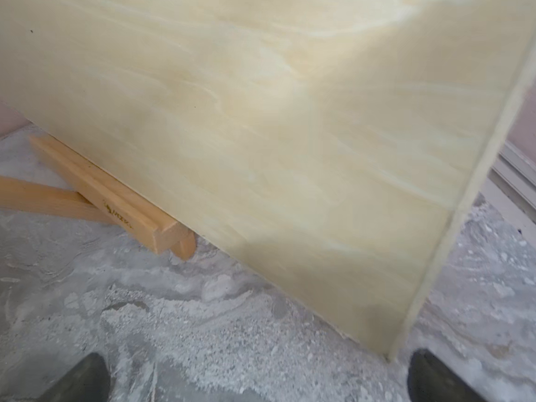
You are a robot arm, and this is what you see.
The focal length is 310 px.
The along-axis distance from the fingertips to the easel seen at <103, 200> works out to 14 centimeters.
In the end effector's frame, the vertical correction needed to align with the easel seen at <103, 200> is 2 centimeters down.
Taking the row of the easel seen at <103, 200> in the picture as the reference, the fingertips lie below it.
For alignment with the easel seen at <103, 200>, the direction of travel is left.
